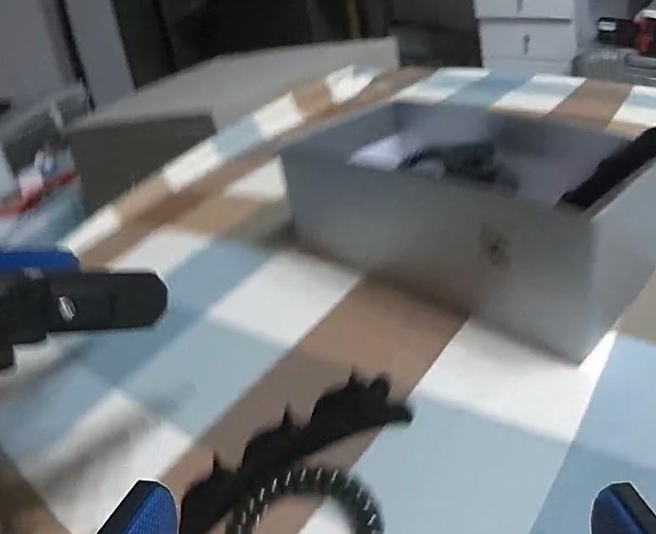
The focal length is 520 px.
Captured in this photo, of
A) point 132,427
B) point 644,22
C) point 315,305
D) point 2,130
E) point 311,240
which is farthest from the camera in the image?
point 2,130

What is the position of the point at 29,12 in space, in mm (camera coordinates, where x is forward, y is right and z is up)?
(2703, -1951, 1693)

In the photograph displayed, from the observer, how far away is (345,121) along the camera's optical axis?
30.7cm

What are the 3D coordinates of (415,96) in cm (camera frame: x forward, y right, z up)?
(58.1, 9.6, 19.9)

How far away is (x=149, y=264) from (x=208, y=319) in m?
0.099

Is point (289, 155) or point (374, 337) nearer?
point (374, 337)

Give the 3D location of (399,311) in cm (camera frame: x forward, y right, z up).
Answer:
(24.0, 3.3, -2.0)

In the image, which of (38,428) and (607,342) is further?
(38,428)

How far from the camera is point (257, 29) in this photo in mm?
2102

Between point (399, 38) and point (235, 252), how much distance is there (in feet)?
6.367

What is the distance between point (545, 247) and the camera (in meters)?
0.175

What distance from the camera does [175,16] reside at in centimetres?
233.0

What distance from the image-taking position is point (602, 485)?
0.139 meters

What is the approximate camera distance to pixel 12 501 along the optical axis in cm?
18.1

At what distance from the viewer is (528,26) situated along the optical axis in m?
1.540

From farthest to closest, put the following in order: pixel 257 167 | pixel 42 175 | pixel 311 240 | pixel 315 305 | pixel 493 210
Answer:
pixel 42 175 > pixel 257 167 > pixel 311 240 > pixel 315 305 > pixel 493 210

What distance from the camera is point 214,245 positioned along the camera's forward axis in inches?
13.53

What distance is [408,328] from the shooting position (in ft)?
0.746

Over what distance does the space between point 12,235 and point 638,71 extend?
1526 millimetres

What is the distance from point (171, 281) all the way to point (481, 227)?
19.6 centimetres

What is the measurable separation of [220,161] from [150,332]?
0.271 m

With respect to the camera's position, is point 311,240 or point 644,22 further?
point 644,22

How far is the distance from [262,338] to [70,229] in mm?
771
